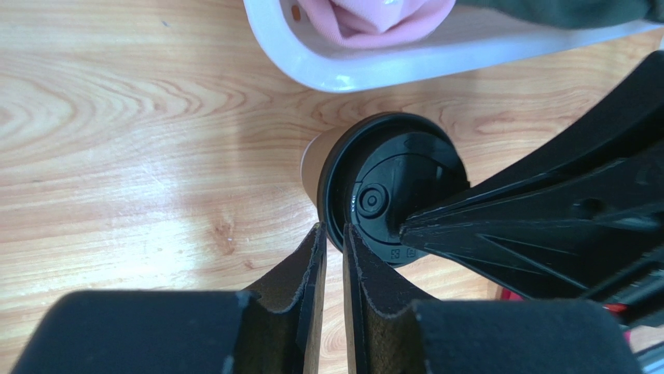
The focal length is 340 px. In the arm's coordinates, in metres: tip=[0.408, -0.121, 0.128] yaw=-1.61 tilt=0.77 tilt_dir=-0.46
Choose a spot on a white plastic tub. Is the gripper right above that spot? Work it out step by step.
White plastic tub: at (480, 39)
Spot straight below the gripper: (280, 187)
Gap right in the image ≈ 0.083 m
Gap up in the image ≈ 0.090 m
Image right, in the arm's axes = (cos(yaw), sin(yaw)) = (cos(-1.61), sin(-1.61)) = (-0.039, -0.999)
Image up, in the arm's axes = (-sin(yaw), cos(yaw)) = (0.999, -0.039)
Move = gap right · image right + gap up · image up = 0.083 · (-0.039, -0.999) + 0.090 · (0.999, -0.039) = (0.087, -0.086) m
Target = tip + move = (0.408, -0.121) + (0.087, -0.086) = (0.495, -0.207) m
Distance to move = √(0.087² + (-0.086)²) = 0.122 m
Lined up (within 0.02 m)? 0.122 ≥ 0.02, so no
